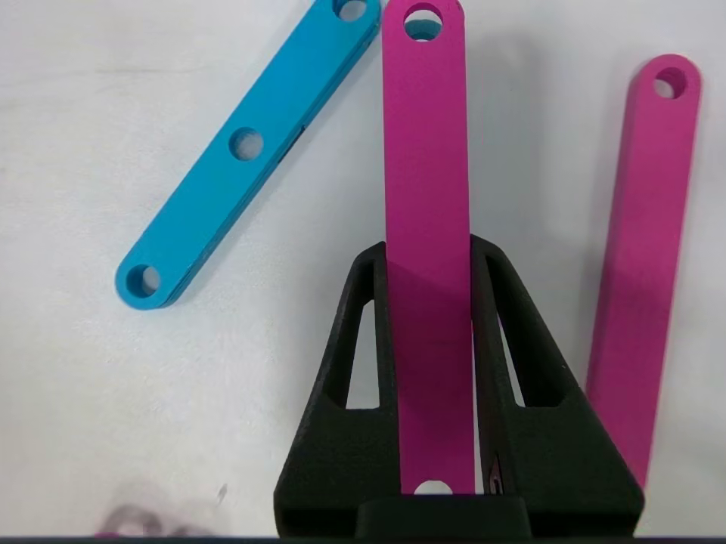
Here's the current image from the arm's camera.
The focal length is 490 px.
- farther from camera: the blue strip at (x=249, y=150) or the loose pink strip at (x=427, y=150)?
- the blue strip
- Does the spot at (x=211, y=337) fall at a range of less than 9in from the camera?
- yes
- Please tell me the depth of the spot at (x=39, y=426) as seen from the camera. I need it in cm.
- 15.7cm
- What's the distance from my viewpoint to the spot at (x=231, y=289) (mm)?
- 153mm
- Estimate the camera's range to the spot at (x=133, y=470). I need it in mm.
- 154mm
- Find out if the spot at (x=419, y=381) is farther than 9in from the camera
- no
